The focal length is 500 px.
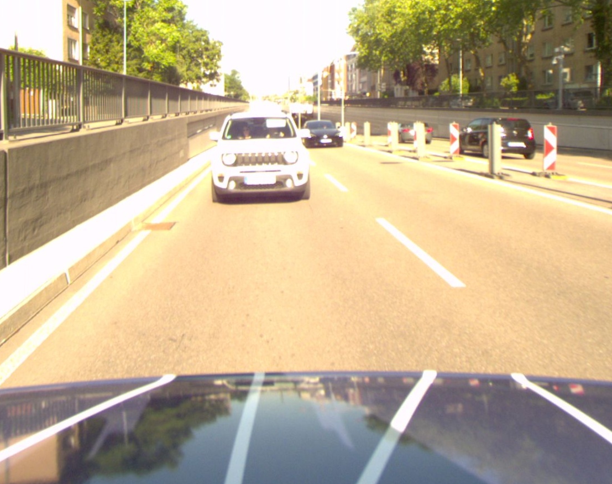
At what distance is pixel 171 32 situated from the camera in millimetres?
41542

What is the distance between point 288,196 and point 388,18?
6277cm

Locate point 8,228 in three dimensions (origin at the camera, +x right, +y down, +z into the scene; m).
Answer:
(-2.88, -0.12, 4.70)

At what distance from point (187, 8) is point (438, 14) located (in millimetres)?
22413

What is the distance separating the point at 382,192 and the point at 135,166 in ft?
16.5

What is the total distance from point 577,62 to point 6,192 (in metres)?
50.7

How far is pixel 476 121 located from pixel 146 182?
2841 centimetres

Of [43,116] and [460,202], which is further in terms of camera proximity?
[460,202]

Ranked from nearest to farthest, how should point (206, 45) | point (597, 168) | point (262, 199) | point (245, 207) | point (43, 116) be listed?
point (43, 116), point (245, 207), point (262, 199), point (597, 168), point (206, 45)

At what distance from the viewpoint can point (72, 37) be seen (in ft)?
125

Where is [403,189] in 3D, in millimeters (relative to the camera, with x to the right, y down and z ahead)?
(2028, -1155, 10983)

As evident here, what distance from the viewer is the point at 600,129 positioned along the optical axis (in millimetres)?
21893

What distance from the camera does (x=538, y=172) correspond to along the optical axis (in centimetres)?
1404

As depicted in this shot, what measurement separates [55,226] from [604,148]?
2257 cm

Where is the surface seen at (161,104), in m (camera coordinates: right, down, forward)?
(-4.05, -3.73, 13.16)

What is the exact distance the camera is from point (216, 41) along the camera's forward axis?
217ft

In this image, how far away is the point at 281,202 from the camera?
9798 mm

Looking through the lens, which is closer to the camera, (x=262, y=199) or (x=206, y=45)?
(x=262, y=199)

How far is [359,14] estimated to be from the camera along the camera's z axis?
232 feet

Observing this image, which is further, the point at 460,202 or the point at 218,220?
the point at 460,202

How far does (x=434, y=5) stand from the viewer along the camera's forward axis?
38075 mm

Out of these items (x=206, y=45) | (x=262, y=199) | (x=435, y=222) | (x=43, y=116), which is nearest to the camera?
(x=43, y=116)

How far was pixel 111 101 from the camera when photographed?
866 centimetres
